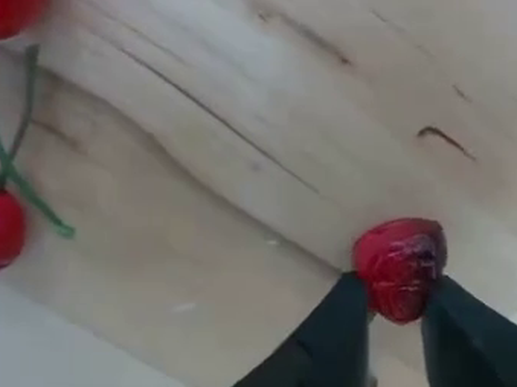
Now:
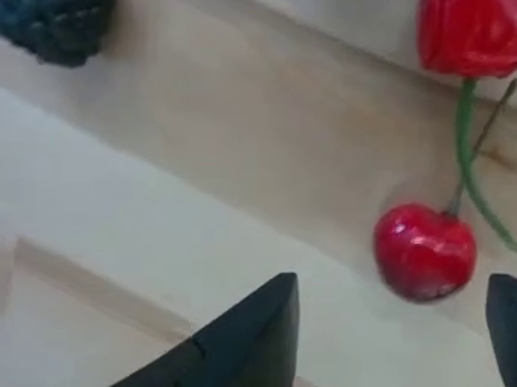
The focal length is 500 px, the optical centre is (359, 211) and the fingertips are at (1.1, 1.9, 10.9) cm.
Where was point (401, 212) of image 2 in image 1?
out of view
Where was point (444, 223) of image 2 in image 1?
out of view
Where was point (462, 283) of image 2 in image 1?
[7, 258]
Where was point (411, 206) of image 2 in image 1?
out of view
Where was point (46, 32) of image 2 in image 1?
out of view
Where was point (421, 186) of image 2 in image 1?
out of view
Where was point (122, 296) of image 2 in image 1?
out of view
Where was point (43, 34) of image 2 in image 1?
out of view
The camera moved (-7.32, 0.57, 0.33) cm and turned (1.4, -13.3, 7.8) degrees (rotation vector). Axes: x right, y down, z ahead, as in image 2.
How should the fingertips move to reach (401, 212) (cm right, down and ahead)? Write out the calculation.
In image 1: out of view, so can't triangulate
Estimated depth: about 11.5 cm
Right of the camera = (x - centre x) * depth / focal length = (401 - 359) * 11.5 / 500 = 1.0 cm
Down from the camera = (y - centre y) * depth / focal length = (212 - 211) * 11.5 / 500 = 0.0 cm
Offset = (right, down, depth) - fingertips = (1.0, 0.0, 11.5) - (1.1, 1.9, 10.9) = (-0.1, -1.9, 0.6) cm
If I closed now, would that point be between the fingertips? maybe
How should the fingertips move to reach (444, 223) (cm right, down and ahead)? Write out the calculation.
In image 1: out of view, so can't triangulate
Estimated depth: about 11.4 cm
Right of the camera = (x - centre x) * depth / focal length = (444 - 359) * 11.4 / 500 = 1.9 cm
Down from the camera = (y - centre y) * depth / focal length = (223 - 211) * 11.4 / 500 = 0.3 cm
Offset = (right, down, depth) - fingertips = (1.9, 0.3, 11.4) - (1.1, 1.9, 10.9) = (0.8, -1.6, 0.5) cm
If I closed now, would that point be between the fingertips? maybe
